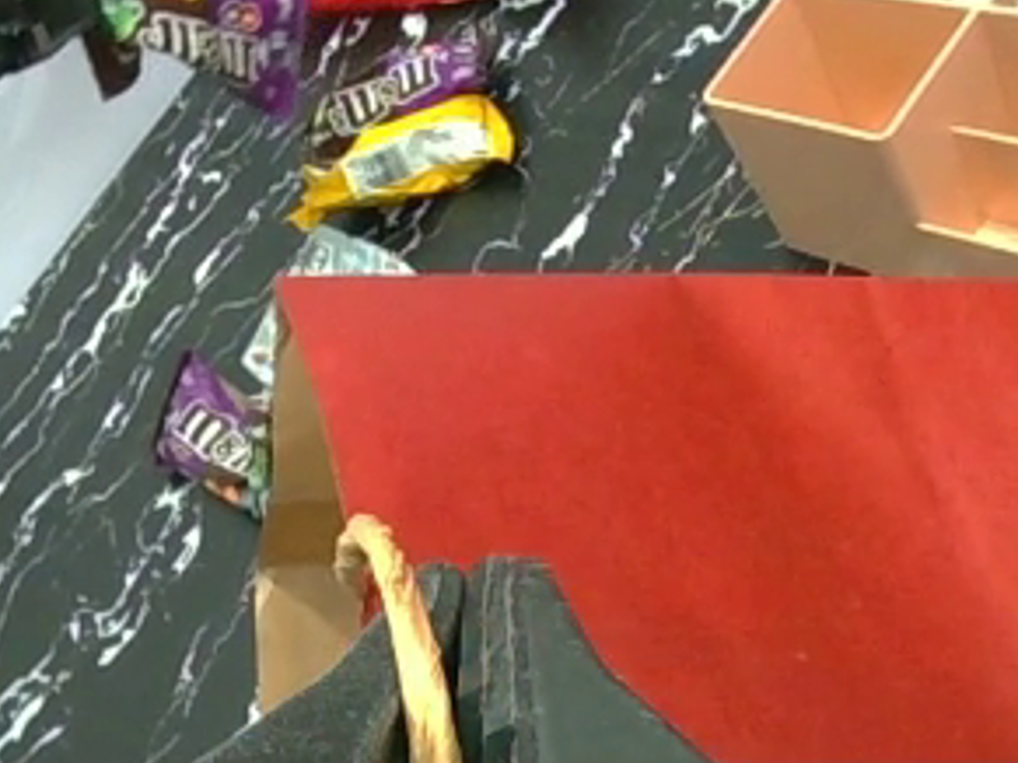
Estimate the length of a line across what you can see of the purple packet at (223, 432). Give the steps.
Actual size ≈ 4.4 cm
Edge pixels: (197, 477), (243, 399)
Size in the image = √((243 − 197)² + (477 − 399)²) = 91 px
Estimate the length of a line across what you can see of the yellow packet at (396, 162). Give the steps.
Actual size ≈ 11.1 cm
Edge pixels: (303, 193), (509, 125)
Size in the image = √((509 − 303)² + (193 − 125)²) = 217 px
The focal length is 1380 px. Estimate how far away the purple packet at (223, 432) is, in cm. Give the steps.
Depth = focal length × actual size / size in the image = 1380 × 4.4 / 91 = 66.7 cm
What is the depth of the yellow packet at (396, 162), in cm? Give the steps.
Depth = focal length × actual size / size in the image = 1380 × 11.1 / 217 = 70.6 cm
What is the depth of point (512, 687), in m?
0.097
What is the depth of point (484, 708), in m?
0.098
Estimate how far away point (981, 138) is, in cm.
47.3
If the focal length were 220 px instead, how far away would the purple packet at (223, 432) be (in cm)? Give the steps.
Depth = focal length × actual size / size in the image = 220 × 4.4 / 91 = 10.6 cm
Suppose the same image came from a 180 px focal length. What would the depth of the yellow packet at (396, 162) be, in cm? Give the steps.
Depth = focal length × actual size / size in the image = 180 × 11.1 / 217 = 9.2 cm
